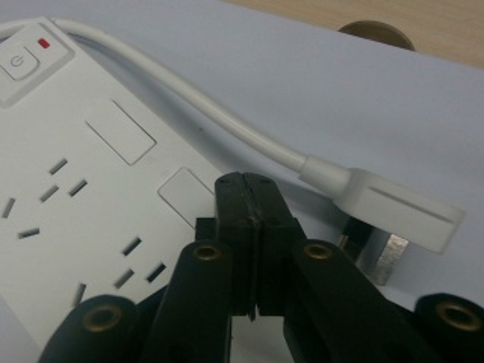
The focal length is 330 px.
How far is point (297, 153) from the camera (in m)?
0.12
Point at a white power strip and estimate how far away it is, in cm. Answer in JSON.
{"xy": [67, 185], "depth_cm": 12.3}
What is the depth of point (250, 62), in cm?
16.8
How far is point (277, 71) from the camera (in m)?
0.17
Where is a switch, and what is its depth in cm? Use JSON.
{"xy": [18, 62], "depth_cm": 14.1}
